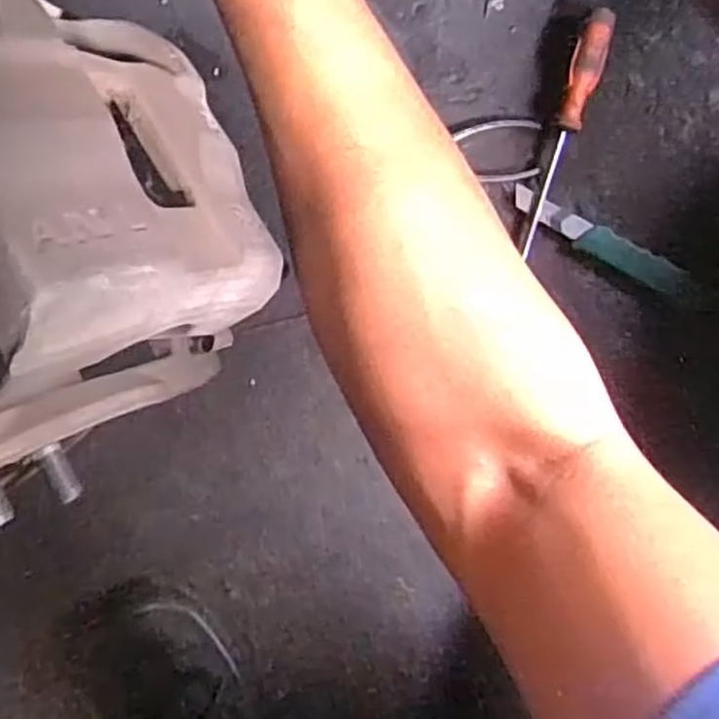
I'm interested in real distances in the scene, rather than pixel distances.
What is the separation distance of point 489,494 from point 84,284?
159 millimetres

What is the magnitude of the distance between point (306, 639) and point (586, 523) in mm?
467

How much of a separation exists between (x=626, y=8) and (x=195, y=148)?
1.614 ft

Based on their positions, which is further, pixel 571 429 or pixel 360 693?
pixel 360 693

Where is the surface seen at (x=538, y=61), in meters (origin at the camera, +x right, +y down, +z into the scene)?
(0.154, -0.256, 0.612)

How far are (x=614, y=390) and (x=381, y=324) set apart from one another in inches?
17.13

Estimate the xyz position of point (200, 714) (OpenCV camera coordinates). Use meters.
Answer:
(-0.113, 0.250, 0.620)

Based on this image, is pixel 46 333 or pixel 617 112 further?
pixel 617 112

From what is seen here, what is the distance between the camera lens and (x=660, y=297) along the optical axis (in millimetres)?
589

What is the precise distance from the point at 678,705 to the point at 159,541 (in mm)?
533

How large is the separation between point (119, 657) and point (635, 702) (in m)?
0.533

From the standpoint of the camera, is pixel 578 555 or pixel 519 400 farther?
pixel 519 400

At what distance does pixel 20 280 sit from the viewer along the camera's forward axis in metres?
0.184

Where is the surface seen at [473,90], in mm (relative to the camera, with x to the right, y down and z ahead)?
(99, -233, 623)

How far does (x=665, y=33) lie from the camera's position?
59.8 centimetres

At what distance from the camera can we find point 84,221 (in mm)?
199

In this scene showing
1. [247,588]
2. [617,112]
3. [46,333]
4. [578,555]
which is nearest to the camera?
[46,333]

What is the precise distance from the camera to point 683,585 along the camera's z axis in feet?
0.737

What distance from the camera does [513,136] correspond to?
62.3 cm

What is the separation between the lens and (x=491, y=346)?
0.888 ft

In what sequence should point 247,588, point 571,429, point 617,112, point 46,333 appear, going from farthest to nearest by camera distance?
point 247,588, point 617,112, point 571,429, point 46,333

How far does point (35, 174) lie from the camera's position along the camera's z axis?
193 millimetres

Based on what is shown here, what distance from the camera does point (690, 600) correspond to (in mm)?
221
